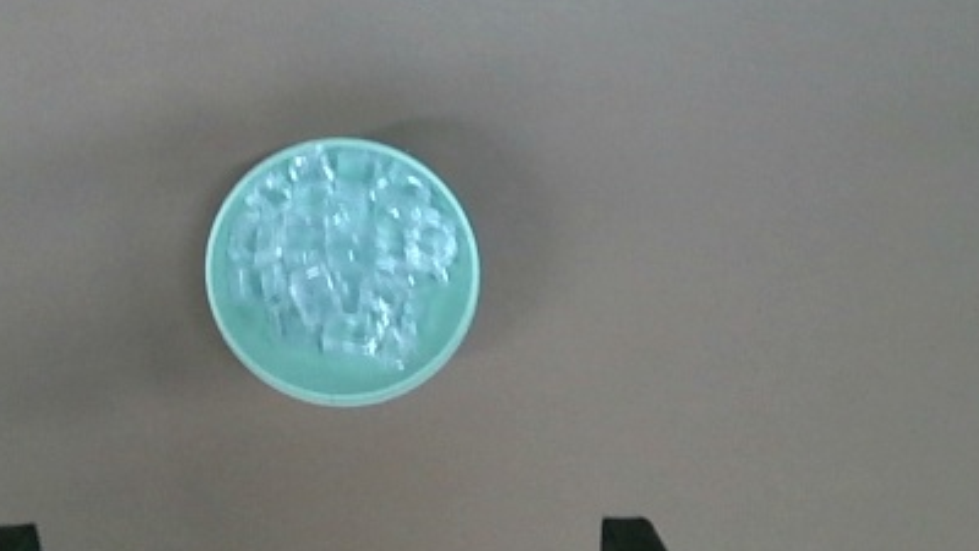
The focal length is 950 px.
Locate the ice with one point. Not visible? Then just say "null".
column 343, row 251
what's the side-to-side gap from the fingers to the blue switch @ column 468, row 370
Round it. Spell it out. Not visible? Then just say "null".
null
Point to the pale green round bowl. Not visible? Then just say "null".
column 231, row 299
